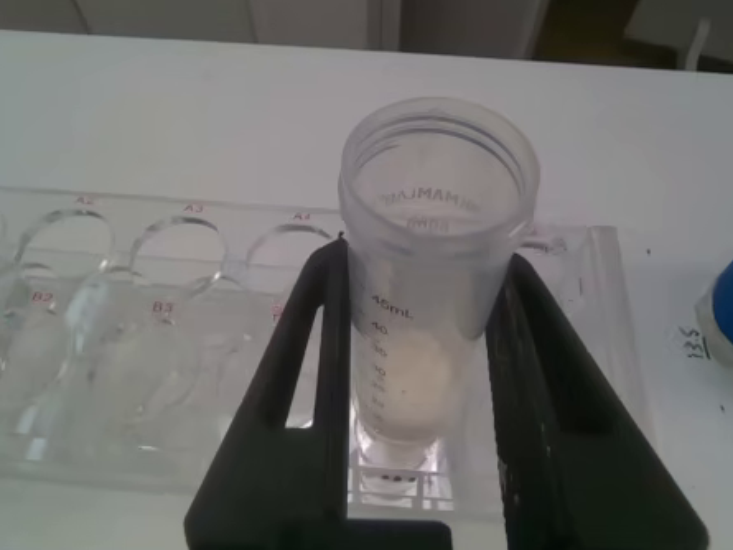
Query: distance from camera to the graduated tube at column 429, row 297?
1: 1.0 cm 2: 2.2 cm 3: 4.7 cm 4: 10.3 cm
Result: 4
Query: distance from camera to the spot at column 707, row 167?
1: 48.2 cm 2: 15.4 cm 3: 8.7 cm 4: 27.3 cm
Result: 4
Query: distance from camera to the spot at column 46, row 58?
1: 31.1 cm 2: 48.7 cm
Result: 1
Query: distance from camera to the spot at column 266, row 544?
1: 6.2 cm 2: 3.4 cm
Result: 1
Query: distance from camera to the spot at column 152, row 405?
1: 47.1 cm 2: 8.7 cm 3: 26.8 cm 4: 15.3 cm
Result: 4
